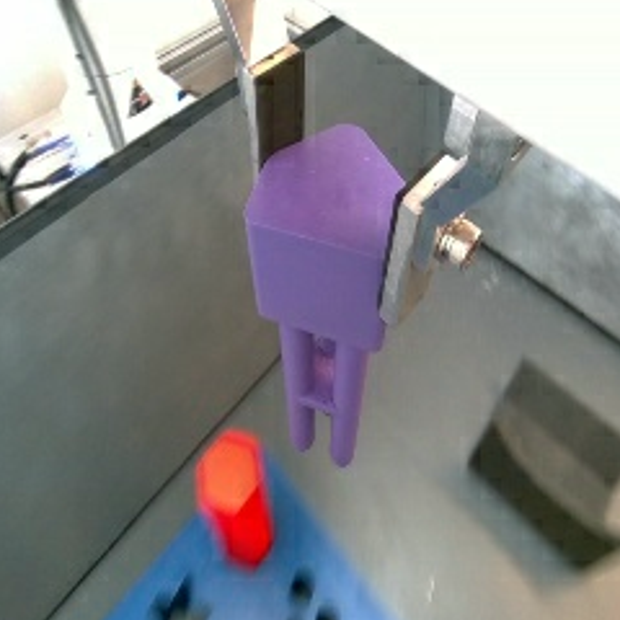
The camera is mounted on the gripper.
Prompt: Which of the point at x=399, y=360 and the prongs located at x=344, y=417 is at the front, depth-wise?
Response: the prongs located at x=344, y=417

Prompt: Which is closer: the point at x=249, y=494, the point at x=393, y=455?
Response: the point at x=249, y=494

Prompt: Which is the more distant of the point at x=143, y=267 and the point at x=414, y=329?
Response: the point at x=414, y=329

